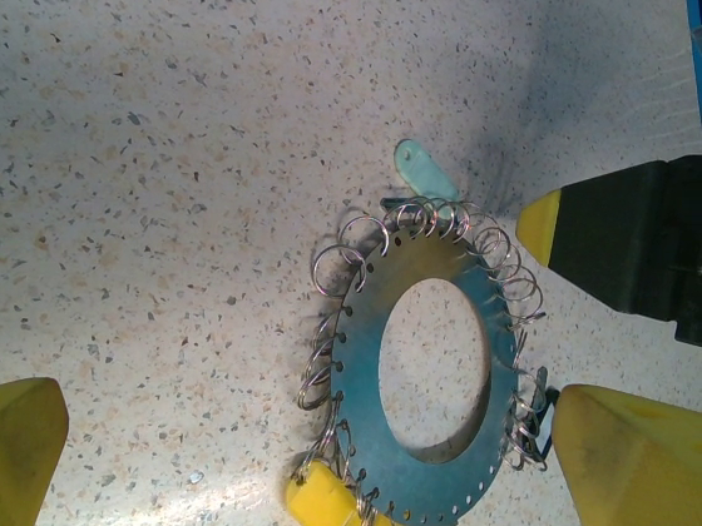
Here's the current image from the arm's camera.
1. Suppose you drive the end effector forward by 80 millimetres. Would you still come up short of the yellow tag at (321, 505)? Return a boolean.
false
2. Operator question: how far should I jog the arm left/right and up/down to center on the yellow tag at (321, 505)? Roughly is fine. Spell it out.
right: six millimetres; down: one hundred eleven millimetres
